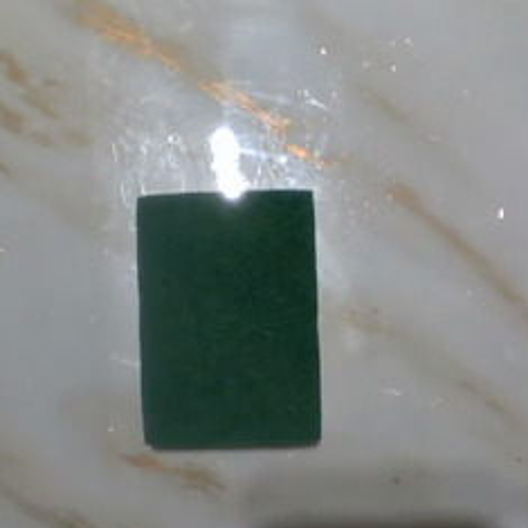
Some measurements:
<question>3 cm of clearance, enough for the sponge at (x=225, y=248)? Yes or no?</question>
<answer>no</answer>
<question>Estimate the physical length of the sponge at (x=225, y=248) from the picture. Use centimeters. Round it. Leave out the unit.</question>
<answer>10</answer>
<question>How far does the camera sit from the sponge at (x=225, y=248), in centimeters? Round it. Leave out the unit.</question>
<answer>40</answer>
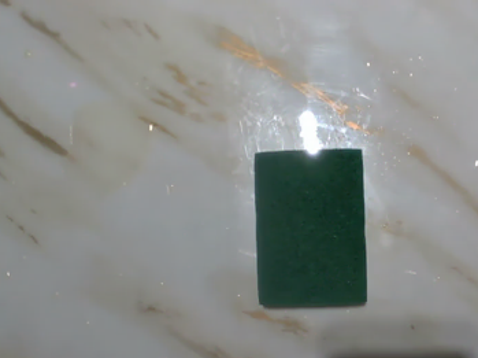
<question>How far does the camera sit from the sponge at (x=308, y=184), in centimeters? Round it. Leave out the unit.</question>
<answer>40</answer>
